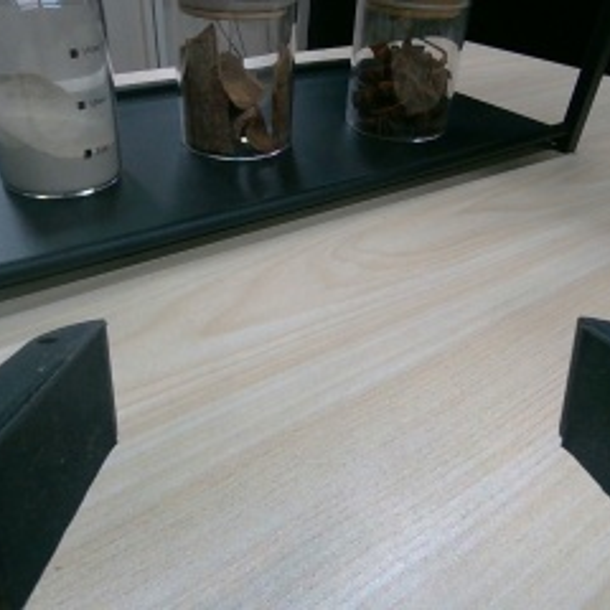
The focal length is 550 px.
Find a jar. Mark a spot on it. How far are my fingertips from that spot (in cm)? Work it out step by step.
Where the fingertips would meet: at (341, 341), depth ~ 11.4 cm
Jar: at (407, 31), depth ~ 30.3 cm
Ahead = object depth - fingertip depth = 30.3 - 11.4 = 18.9 cm
Right of the fingertips ~ 5.3 cm
Down from the fingertips ~ -15.8 cm
Straight-line distance = sqrt(ahead**2 + right**2 + down**2) = sqrt(18.9**2 + 5.3**2 + (-15.8)**2) = 25.2 cm
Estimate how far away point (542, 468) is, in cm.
15.7
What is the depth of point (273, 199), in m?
0.255
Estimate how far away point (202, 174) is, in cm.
28.8
